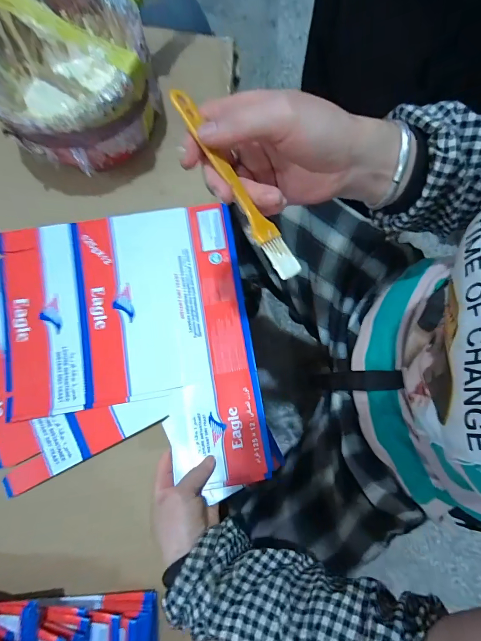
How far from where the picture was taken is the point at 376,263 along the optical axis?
0.432m

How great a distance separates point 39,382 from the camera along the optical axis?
0.407m

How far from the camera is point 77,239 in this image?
0.461m

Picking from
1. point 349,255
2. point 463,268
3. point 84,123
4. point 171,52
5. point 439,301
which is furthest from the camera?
point 171,52

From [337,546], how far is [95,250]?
471mm

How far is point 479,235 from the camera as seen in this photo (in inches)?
7.79

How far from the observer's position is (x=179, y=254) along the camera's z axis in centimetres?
44.1

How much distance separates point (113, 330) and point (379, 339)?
1.059 ft

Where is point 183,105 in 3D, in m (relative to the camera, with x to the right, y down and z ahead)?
(-0.036, -0.140, 0.243)

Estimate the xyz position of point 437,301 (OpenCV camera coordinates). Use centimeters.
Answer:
(18.9, -1.7, 29.6)

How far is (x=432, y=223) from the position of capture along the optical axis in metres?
0.311

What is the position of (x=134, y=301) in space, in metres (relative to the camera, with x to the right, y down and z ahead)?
(-0.130, -0.020, 0.431)

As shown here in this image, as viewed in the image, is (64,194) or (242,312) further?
(64,194)

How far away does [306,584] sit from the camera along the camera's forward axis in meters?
0.245

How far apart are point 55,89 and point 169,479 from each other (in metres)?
0.507

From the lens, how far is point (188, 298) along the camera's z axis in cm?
42.2

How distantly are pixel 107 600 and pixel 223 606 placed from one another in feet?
0.561

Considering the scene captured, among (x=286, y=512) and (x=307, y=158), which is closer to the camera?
(x=307, y=158)

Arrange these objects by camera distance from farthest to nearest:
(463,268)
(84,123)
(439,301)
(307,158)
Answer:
(84,123), (439,301), (307,158), (463,268)

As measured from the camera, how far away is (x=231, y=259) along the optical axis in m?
0.434

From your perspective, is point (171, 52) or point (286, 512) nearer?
point (286, 512)

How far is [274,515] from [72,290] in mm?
379

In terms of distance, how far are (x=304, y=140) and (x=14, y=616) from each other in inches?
19.12
